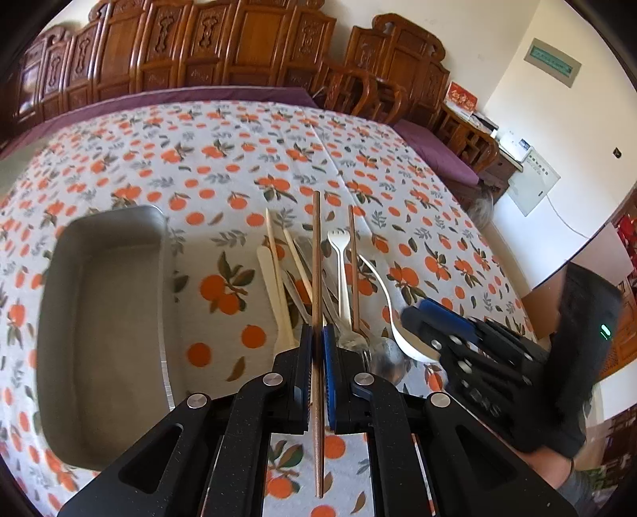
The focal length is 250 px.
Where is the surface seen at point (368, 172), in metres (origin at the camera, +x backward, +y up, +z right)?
(-0.415, 0.180, 0.091)

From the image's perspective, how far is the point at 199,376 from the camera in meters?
0.17

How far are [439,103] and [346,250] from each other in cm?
157.2

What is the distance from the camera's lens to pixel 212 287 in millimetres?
212

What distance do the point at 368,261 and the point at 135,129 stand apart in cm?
50.2

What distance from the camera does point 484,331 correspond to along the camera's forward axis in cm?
16.3

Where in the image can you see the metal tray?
[100, 318]

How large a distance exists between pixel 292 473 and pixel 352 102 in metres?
0.95

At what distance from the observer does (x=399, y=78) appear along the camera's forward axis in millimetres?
1023

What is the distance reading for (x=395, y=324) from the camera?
23.0cm

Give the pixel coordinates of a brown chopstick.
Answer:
[317,259]

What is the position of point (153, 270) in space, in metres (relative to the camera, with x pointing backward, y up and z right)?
(-0.199, 0.000, -0.159)

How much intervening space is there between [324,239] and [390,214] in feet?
0.45

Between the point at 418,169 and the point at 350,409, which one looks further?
the point at 418,169

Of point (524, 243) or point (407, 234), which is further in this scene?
point (524, 243)

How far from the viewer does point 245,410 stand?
0.06 metres

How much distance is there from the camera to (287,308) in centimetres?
21.9

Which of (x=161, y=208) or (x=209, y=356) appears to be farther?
(x=161, y=208)

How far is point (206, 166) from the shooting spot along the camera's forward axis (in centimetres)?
30.4
